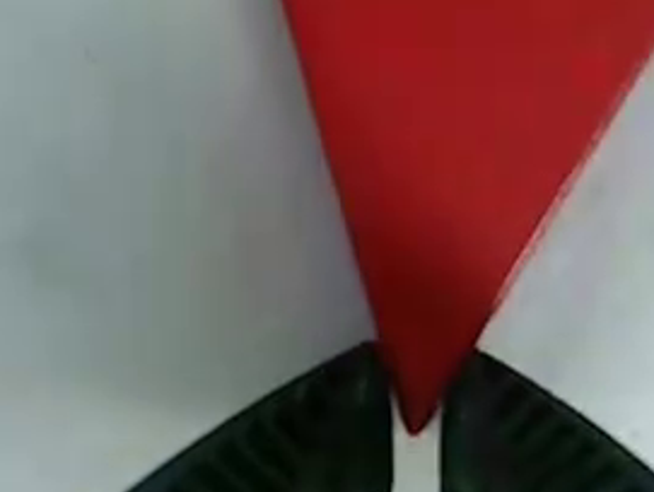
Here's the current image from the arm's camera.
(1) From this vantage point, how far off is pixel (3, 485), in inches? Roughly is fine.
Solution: Roughly 5 in
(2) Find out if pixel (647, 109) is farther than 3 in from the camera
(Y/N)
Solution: Y
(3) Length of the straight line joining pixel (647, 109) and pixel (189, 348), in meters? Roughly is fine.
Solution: Roughly 0.06 m
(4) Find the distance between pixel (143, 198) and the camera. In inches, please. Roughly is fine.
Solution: Roughly 5 in
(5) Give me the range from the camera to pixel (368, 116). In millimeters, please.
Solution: Roughly 120 mm
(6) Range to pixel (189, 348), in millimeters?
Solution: Roughly 136 mm
